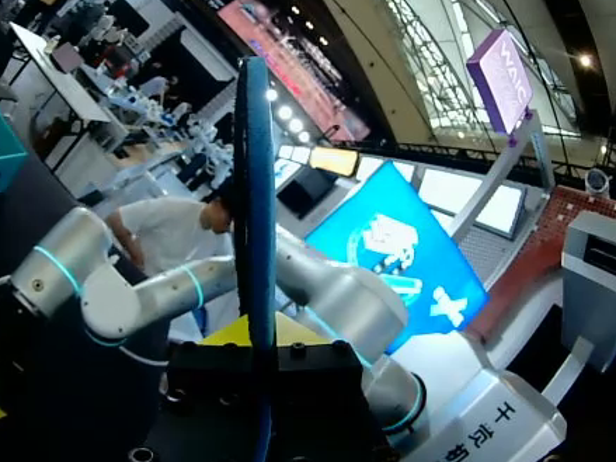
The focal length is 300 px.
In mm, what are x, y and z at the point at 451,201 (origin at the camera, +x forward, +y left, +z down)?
(3127, -1654, -296)

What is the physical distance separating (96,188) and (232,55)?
15.925ft

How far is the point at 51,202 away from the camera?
65.8 cm

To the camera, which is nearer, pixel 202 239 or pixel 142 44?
pixel 202 239

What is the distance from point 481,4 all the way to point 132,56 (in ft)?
21.508

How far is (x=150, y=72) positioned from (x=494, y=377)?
6530 mm

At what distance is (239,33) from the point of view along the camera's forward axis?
5247 mm

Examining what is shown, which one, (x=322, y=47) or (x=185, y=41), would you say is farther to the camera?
(x=322, y=47)

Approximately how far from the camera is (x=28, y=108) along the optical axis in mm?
1858

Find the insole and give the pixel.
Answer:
(254, 219)

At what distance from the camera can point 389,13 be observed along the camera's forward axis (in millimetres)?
4788

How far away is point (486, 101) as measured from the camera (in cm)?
165.8

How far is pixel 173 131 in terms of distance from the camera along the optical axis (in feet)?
14.694

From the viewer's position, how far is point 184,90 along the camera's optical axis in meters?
5.265

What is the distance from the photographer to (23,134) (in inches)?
63.88

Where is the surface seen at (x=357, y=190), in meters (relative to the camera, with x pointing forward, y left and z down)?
(1.386, -0.234, -0.188)

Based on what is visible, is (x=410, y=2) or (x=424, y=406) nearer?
(x=424, y=406)

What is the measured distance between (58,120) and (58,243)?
101.27 inches
